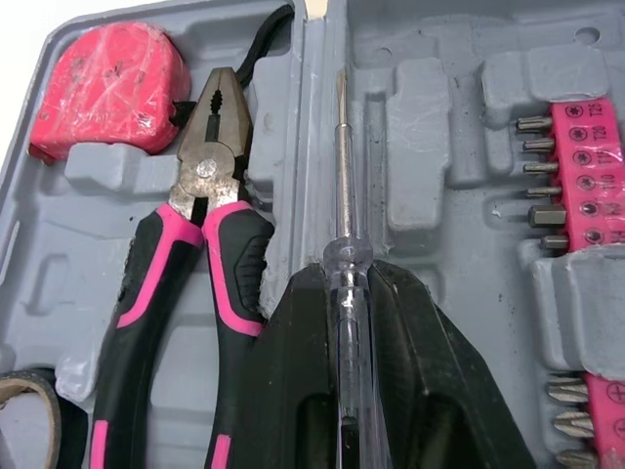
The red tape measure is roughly 2.3 inches across.
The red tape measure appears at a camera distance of 6.0 inches.
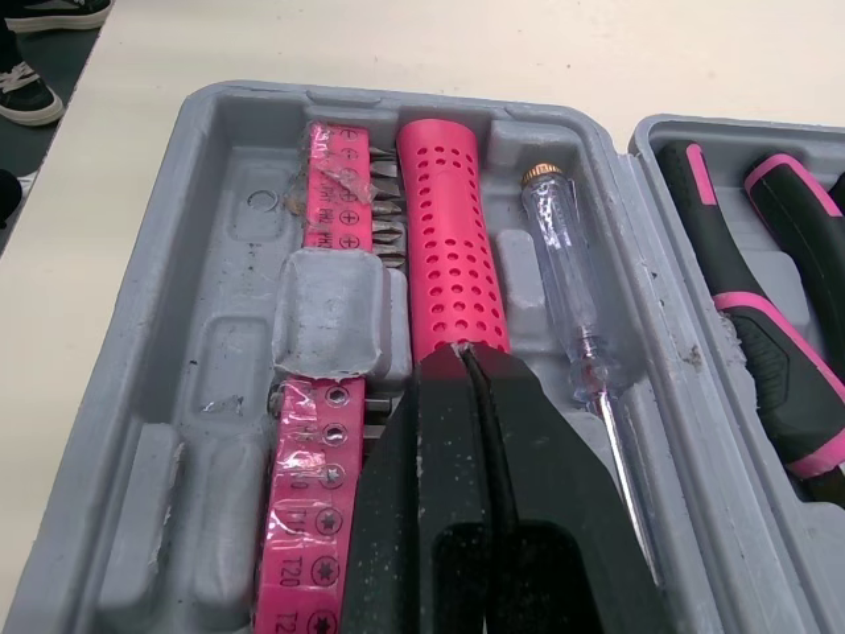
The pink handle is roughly 0.8 inches across.
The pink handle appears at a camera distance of 4.6 inches.
